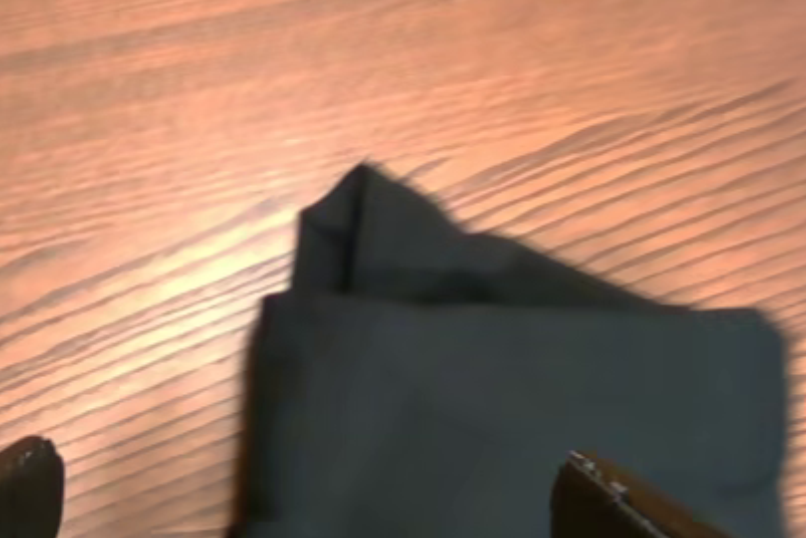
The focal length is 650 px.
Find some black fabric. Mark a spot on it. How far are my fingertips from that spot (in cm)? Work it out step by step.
Where the fingertips would meet: at (306, 474), depth ≈ 9.5 cm
Black fabric: at (458, 361), depth ≈ 25.1 cm
Ahead = object depth - fingertip depth = 25.1 - 9.5 = 15.6 cm
Right of the fingertips ≈ 5.8 cm
Down from the fingertips ≈ 1.1 cm
Total distance = √(ahead² + right² + down²) = √(15.6² + 5.8² + 1.1²) = 16.7 cm
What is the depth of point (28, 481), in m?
0.09
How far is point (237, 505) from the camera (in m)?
0.25
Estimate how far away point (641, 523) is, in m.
0.07
